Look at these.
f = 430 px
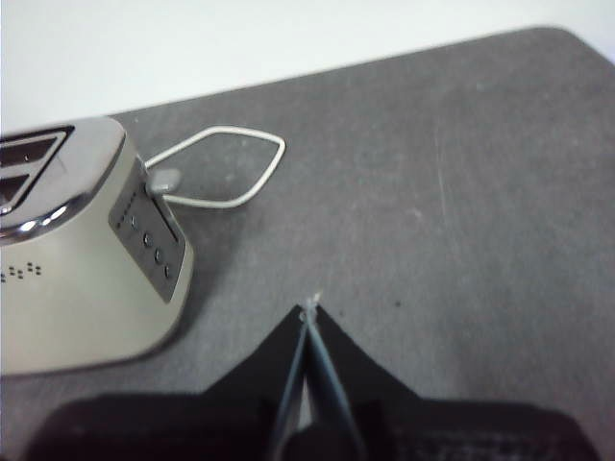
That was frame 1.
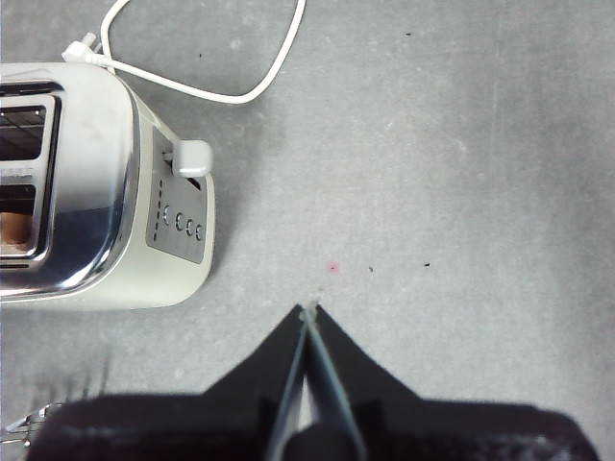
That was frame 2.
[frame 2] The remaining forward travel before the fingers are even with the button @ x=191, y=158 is 18.7 centimetres.
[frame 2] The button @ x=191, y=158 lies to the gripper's left.
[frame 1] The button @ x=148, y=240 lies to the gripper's left.
